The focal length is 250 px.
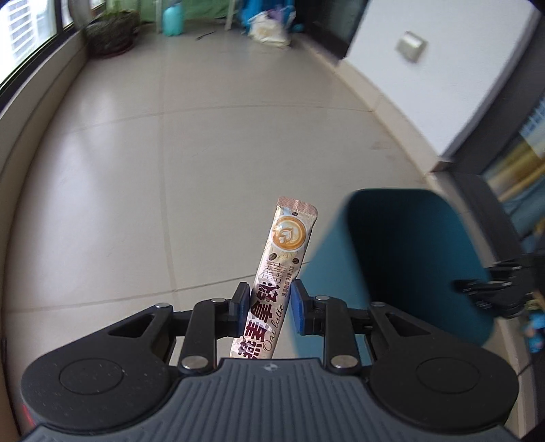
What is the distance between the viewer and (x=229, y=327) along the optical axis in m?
0.097

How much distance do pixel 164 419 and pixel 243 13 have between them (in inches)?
72.39

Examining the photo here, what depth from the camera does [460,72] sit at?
0.554 metres

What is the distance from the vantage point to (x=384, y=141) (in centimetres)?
87.1

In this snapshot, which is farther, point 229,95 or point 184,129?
point 229,95

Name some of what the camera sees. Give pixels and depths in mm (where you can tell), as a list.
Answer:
- tiled floor [170, 153]: 616 mm
- coffee sachet [280, 268]: 136 mm
- teal bin [409, 258]

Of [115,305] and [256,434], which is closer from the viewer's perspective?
[256,434]

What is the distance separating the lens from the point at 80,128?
0.608 meters

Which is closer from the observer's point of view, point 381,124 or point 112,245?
point 112,245

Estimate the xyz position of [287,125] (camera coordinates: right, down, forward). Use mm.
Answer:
(49, -327, 776)

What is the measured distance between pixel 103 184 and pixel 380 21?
1.229 meters

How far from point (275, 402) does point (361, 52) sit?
51.86 inches

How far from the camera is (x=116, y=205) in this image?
0.504 metres

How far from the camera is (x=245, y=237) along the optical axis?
0.534 metres

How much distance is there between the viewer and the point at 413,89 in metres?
0.767

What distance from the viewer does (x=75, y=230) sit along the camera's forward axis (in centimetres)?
44.7

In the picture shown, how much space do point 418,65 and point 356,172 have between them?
545mm

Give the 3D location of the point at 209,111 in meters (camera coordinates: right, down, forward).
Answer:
(-0.204, -0.375, 0.745)
